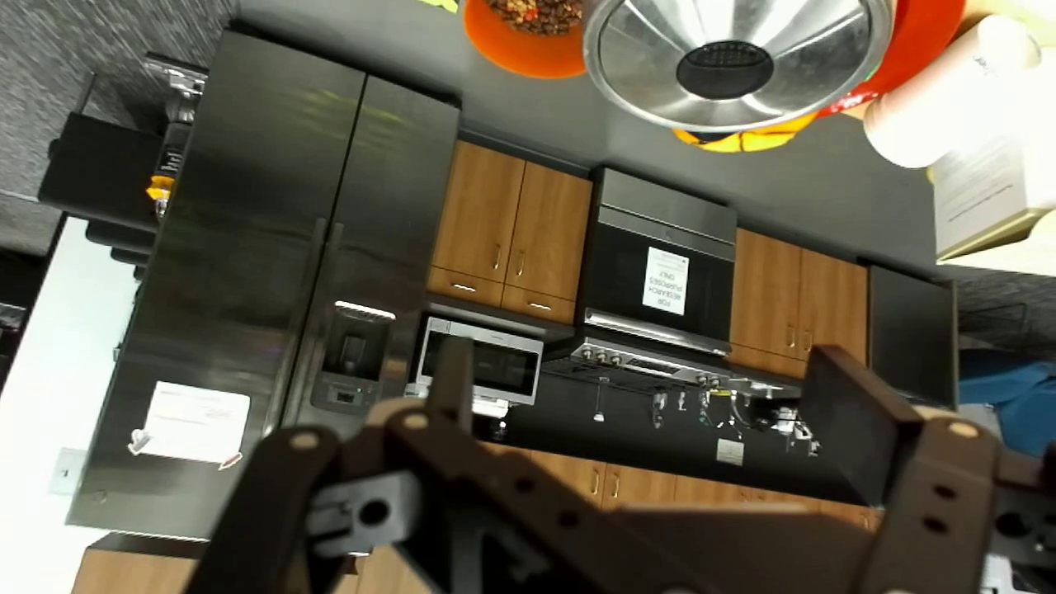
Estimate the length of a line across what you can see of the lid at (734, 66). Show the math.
Physical span: about 11.7 cm
Edges: (586, 66), (877, 66)
Span in the image = 877 - 586 = 291 px
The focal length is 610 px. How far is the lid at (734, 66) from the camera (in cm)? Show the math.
Distance from the camera = focal length * physical span / span in the image = 610 * 11.7 / 291 = 24.5 cm
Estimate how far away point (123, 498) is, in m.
1.751
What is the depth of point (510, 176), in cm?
316.0
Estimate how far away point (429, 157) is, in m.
2.580
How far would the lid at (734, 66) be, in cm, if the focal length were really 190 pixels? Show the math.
Distance from the camera = focal length * physical span / span in the image = 190 * 11.7 / 291 = 7.6 cm
